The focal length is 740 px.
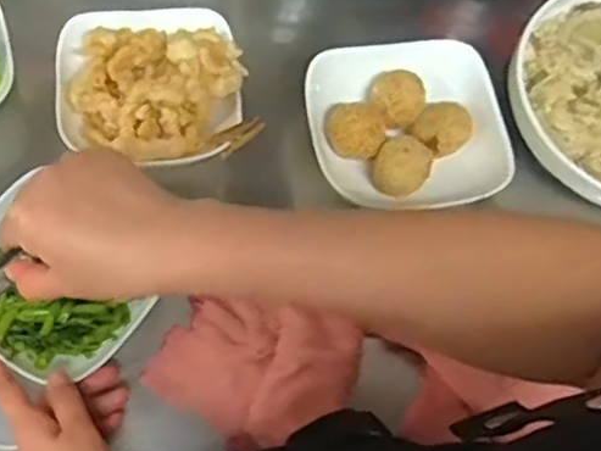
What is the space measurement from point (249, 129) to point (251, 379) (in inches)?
7.37

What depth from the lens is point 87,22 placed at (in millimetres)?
615

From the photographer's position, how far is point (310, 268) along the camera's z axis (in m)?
0.371

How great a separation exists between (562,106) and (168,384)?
1.260 ft

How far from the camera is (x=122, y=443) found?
21.05 inches

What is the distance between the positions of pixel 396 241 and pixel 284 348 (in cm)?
21.0

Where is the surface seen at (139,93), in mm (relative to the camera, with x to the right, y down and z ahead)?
(-125, -102, 569)

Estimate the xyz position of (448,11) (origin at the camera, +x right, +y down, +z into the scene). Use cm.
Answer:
(12.6, -19.9, 78.4)

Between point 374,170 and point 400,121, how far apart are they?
0.046 metres

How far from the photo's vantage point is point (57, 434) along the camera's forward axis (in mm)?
437

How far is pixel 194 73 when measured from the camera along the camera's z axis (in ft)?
1.952

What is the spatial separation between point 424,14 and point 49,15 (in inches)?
14.27

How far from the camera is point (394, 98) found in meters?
0.656

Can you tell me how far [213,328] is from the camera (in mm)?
570

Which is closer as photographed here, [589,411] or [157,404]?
[589,411]

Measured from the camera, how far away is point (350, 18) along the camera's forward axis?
2.735 ft

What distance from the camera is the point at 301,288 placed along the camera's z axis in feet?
1.218

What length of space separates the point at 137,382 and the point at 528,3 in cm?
51.2

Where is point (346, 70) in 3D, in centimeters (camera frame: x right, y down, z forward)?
(3.1, -12.9, 66.8)
